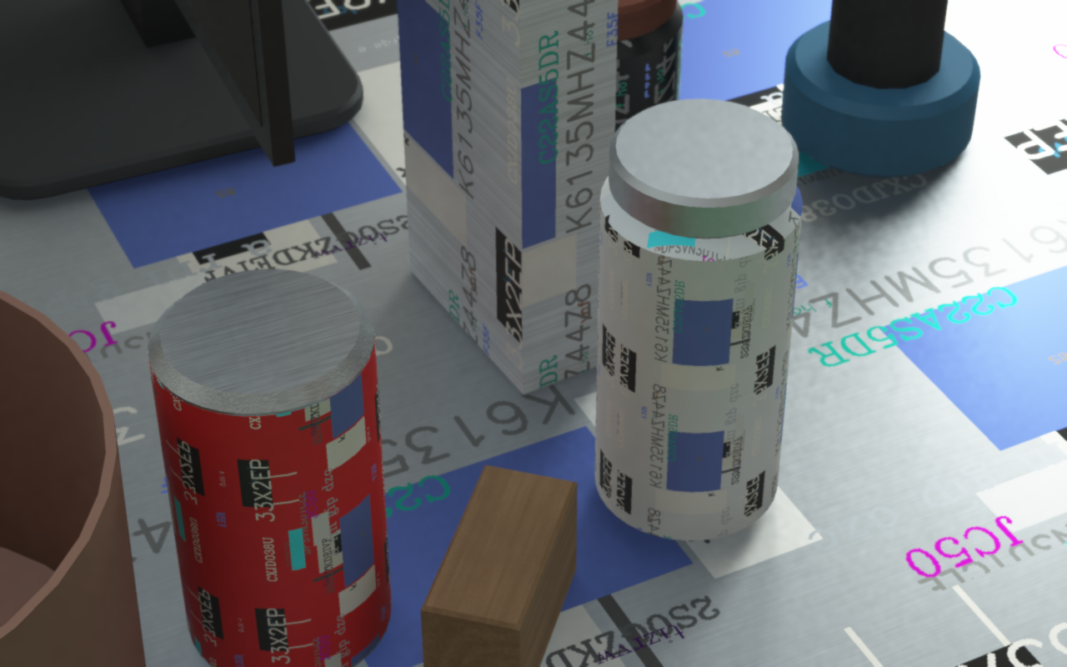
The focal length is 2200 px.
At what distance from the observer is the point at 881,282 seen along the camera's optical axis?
85.8cm

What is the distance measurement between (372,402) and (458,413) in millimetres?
151

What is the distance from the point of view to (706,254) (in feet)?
2.182

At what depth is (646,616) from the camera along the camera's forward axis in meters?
0.720

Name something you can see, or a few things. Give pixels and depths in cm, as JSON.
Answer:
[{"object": "jar", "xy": [695, 317], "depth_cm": 67.9}]

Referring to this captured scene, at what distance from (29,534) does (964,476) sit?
321 millimetres

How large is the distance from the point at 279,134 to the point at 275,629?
6.83 inches

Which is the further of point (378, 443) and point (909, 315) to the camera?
point (909, 315)

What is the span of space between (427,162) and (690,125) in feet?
0.506

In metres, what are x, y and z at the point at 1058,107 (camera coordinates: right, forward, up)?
(0.227, 0.954, 0.098)

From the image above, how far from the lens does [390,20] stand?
1.013 m

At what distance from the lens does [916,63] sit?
89.7cm

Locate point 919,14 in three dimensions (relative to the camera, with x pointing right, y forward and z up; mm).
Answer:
(155, 881, 128)

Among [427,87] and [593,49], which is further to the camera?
[427,87]

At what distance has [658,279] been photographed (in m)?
0.674

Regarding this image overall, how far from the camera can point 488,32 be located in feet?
2.394

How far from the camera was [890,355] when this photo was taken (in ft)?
2.702

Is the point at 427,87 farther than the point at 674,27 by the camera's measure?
No
